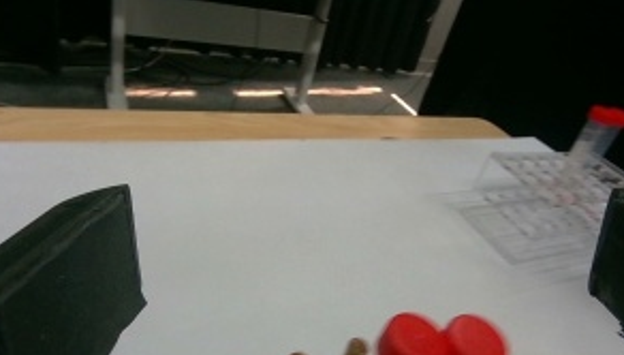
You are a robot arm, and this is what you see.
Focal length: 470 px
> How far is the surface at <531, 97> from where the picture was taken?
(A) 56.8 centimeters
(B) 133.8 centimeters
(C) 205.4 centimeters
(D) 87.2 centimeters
(B) 133.8 centimeters
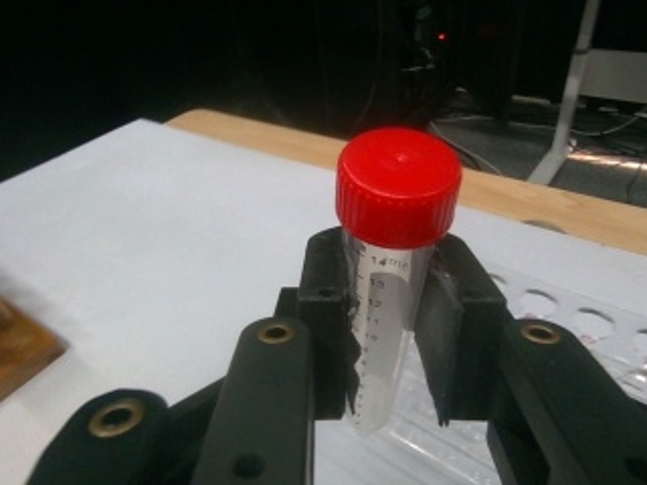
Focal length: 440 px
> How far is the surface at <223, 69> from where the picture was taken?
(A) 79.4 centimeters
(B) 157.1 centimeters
(B) 157.1 centimeters
